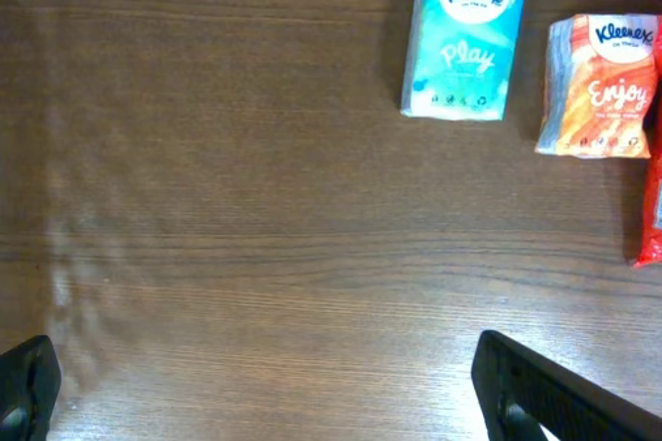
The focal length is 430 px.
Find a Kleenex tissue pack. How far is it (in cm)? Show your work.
Position in the image: (469, 4)
Opposite edges: (411, 39), (513, 53)
Apparent size = √((513 − 411)² + (53 − 39)²) = 103 px
Actual size ≈ 5.5 cm
Distance from the camera = focal length × actual size / apparent size = 430 × 5.5 / 103 = 23.0 cm
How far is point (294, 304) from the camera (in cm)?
29.4
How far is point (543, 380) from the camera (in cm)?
7.3
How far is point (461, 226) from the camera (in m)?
0.276
